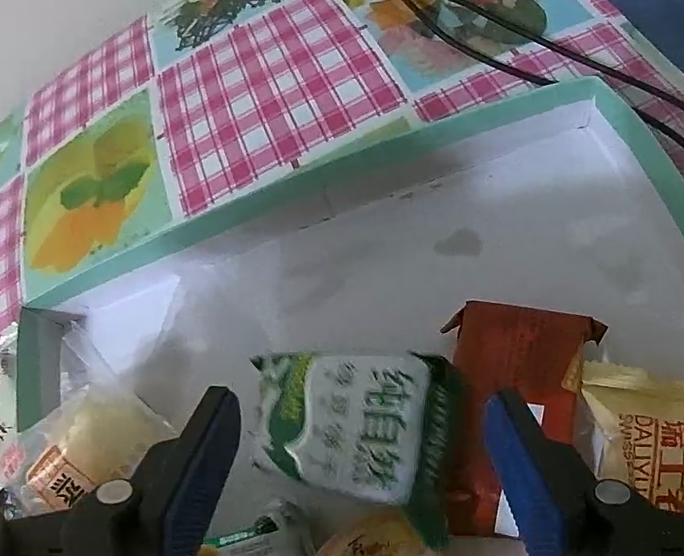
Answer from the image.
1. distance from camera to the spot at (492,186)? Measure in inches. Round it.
7
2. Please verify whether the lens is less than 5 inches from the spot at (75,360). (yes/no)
no
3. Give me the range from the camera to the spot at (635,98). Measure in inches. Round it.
7
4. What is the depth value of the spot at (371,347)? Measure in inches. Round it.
7
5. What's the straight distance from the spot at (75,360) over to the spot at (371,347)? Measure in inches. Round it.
6
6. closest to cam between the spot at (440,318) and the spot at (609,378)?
spot at (609,378)
